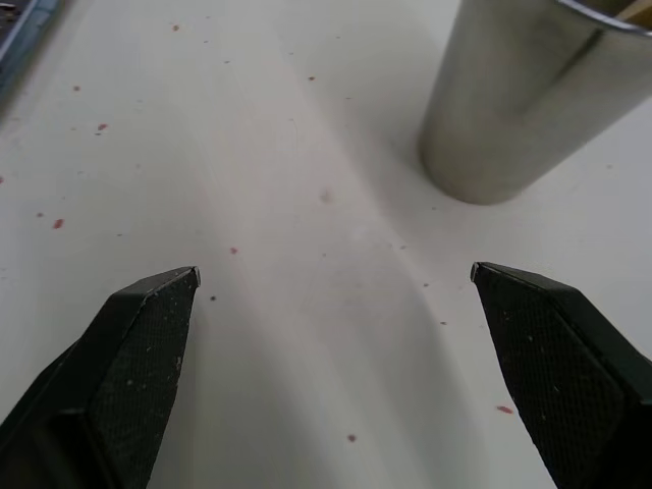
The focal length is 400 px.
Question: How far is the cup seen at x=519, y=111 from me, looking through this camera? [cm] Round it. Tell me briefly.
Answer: The cup seen at x=519, y=111 is at a depth of 10 cm.

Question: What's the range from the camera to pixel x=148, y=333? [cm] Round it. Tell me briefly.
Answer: The camera sees pixel x=148, y=333 at a depth of 7 cm.

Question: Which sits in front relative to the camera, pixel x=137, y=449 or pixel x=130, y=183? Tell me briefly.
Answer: For pixel x=137, y=449 versus pixel x=130, y=183, closer to the camera is pixel x=137, y=449.

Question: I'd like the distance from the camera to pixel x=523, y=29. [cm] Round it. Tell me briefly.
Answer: Pixel x=523, y=29 lies at roughly 9 cm from the camera.

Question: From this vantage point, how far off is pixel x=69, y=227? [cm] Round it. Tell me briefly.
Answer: The estimated depth of pixel x=69, y=227 from the camera is 14 cm.

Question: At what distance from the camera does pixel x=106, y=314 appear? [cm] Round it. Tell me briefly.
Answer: Looking through the camera, pixel x=106, y=314 is about 7 cm away.

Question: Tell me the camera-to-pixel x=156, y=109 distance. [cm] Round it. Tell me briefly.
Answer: The depth of pixel x=156, y=109 is 16 cm.

